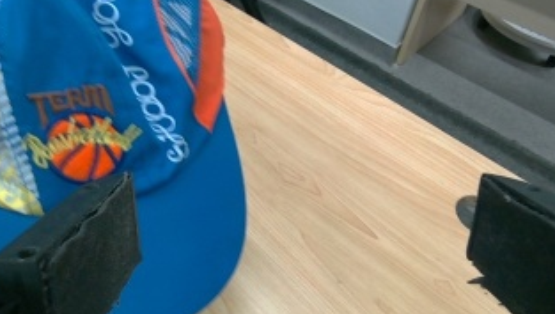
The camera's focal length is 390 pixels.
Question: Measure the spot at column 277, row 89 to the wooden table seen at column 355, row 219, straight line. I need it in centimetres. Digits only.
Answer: 21.0

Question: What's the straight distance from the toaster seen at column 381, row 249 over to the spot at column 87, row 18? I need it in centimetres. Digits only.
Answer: Not in the image

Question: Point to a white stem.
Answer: Not found

